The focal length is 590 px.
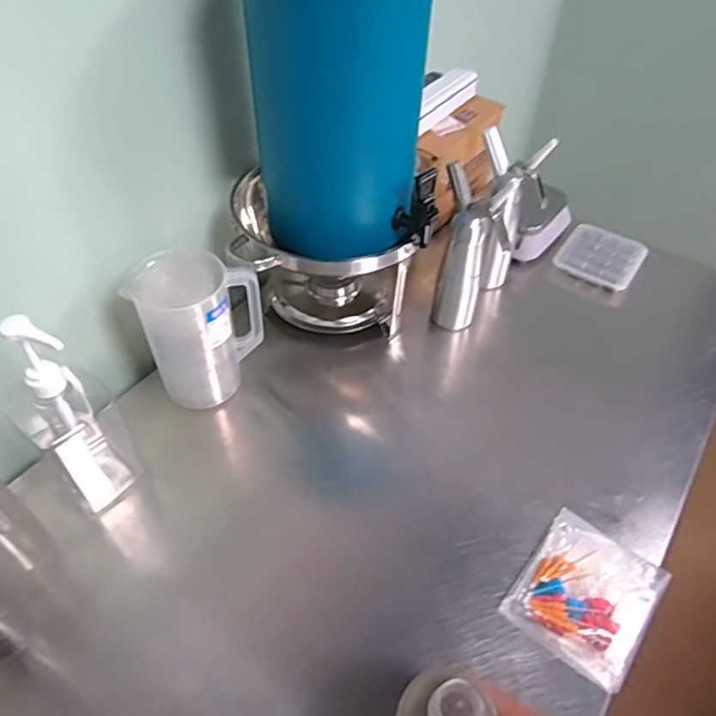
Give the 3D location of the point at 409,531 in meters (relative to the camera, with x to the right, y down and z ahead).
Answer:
(0.122, 0.408, 1.390)

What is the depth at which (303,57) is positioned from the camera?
2.564 feet

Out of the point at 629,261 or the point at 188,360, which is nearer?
the point at 188,360

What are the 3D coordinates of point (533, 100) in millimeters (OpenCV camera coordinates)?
(638, -935, 2153)

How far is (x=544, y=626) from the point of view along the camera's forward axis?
732mm

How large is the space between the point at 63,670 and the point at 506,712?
24.41 inches

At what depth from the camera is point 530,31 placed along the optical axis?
2.061 m

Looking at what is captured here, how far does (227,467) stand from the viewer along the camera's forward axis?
48.56 inches

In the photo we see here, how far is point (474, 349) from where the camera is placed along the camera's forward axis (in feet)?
4.160

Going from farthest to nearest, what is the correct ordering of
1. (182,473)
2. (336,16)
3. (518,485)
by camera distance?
(182,473)
(518,485)
(336,16)

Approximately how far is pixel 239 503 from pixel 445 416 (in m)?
0.479

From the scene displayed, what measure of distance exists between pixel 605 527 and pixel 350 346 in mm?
535

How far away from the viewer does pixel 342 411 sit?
141.6cm

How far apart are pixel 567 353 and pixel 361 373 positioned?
0.458m

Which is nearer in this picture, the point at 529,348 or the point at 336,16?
the point at 336,16

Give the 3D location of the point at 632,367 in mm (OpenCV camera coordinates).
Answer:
(577, 19, 1246)

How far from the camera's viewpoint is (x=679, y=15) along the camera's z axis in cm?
225.3

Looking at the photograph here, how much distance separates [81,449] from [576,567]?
2.933ft

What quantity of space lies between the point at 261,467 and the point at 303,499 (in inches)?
5.40

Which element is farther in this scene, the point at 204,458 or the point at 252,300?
the point at 204,458

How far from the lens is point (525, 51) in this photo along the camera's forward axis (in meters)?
2.076

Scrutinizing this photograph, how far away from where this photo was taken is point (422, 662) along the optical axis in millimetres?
721

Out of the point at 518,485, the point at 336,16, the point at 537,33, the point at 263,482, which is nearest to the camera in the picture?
the point at 336,16
